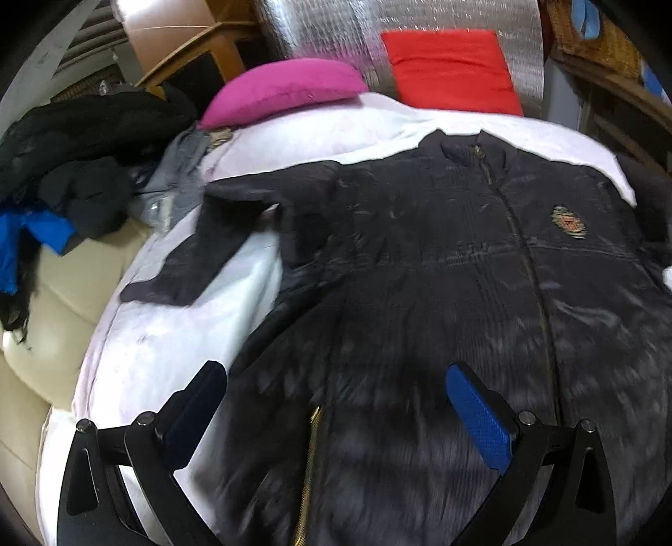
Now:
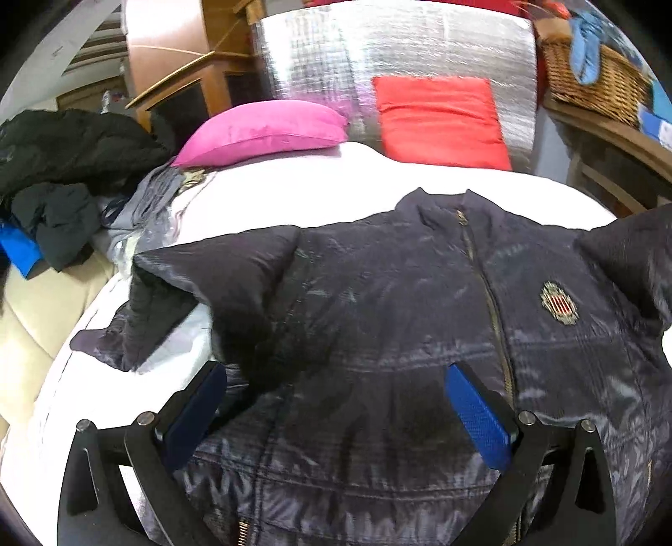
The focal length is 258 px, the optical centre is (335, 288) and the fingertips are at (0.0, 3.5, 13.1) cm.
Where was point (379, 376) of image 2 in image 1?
[423, 272]
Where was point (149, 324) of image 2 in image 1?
[209, 253]
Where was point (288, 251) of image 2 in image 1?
[331, 182]
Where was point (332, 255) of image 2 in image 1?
[369, 184]
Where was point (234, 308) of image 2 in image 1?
[293, 226]
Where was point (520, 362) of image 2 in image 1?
[538, 260]
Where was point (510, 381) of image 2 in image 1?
[530, 273]
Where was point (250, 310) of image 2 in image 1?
[306, 228]
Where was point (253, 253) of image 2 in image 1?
[304, 182]
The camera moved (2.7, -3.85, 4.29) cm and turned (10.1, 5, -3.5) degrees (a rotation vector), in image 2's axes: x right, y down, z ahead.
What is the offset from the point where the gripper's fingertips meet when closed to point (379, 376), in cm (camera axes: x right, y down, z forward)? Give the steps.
Match in image 1: (423, 272)
Lens distortion: too large to triangulate
Estimated depth ≈ 18.7 cm
Right of the camera ≈ 3.4 cm
Down from the camera ≈ 6.7 cm
Offset = (right, down, depth) - fingertips = (3.4, 6.7, 18.7) - (0.0, 3.5, 13.1) = (3.4, 3.2, 5.6) cm
Between the fingers? no
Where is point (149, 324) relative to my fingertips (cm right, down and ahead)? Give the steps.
Match in image 1: (209, 253)
Lens distortion: too large to triangulate
Estimated depth ≈ 21.6 cm
Right of the camera ≈ -19.3 cm
Down from the camera ≈ 3.7 cm
Offset = (right, down, depth) - fingertips = (-19.3, 3.7, 21.6) - (0.0, 3.5, 13.1) = (-19.3, 0.2, 8.5) cm
Between the fingers? no
